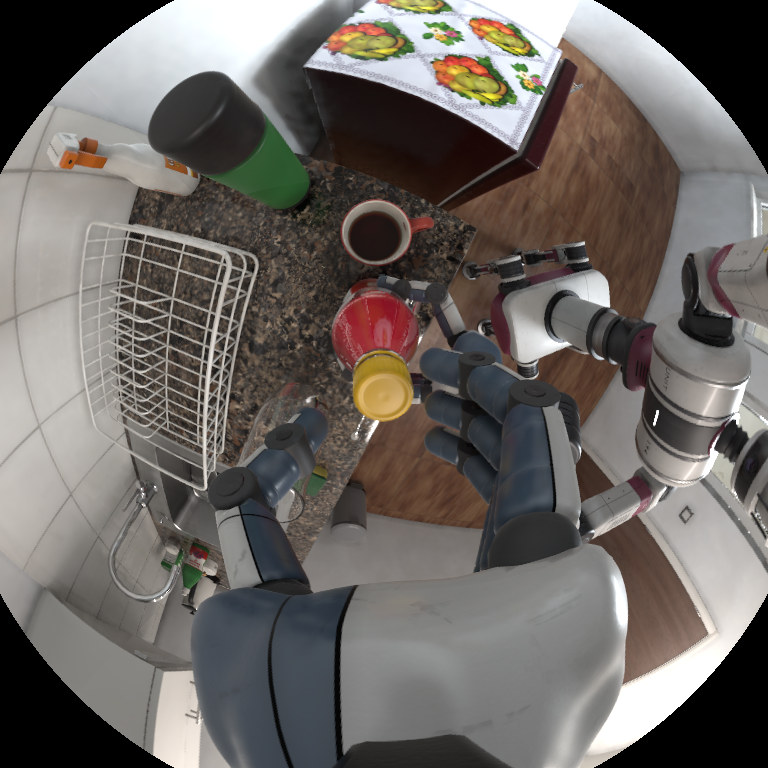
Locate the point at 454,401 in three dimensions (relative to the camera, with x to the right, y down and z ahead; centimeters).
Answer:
(3.3, 0.8, 12.0)

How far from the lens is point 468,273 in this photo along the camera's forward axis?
1.188 meters

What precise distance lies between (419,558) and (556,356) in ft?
5.845

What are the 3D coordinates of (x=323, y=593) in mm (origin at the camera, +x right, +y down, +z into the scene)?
(-10, 34, 33)

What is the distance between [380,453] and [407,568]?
933 millimetres

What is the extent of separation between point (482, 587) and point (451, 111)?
63.8 cm

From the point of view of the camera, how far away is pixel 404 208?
12.82 inches

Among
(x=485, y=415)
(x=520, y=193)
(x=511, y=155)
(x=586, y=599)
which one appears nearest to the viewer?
(x=586, y=599)

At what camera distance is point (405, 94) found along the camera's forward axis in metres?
0.289

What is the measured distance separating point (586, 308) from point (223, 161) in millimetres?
873

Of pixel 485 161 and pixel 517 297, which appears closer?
pixel 485 161

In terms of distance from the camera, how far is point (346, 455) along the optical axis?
1.694 feet

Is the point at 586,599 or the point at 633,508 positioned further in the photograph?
the point at 633,508

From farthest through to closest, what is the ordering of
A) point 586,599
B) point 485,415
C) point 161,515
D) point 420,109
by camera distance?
point 161,515
point 420,109
point 485,415
point 586,599

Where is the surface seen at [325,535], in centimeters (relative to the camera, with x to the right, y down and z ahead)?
(-41.4, 107.2, 162.5)

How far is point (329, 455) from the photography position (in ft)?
1.686

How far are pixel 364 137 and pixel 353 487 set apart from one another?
1.919 meters

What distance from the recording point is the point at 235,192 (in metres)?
0.286

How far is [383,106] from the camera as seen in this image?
0.353 metres

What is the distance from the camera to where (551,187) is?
98.6cm

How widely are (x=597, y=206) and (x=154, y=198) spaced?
2.083 m

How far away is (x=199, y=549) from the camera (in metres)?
0.682

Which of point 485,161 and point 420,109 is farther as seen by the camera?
point 485,161
